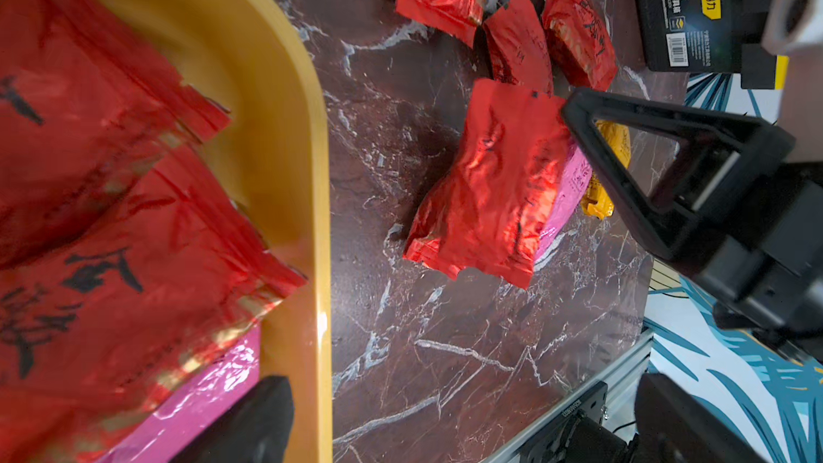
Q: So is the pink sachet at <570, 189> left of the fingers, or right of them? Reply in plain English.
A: Compared with the jaws, the pink sachet at <570, 189> is off to the right.
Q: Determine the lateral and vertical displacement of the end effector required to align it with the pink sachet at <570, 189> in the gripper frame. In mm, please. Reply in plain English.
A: In the gripper's own frame, pointing the fingers straight at the pink sachet at <570, 189> calls for a shift of 90 millimetres right and 53 millimetres down.
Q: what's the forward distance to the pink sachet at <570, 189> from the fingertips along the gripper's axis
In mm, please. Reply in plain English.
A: The pink sachet at <570, 189> lies ahead of the gripper tips, along the gripper axis, by 204 millimetres.
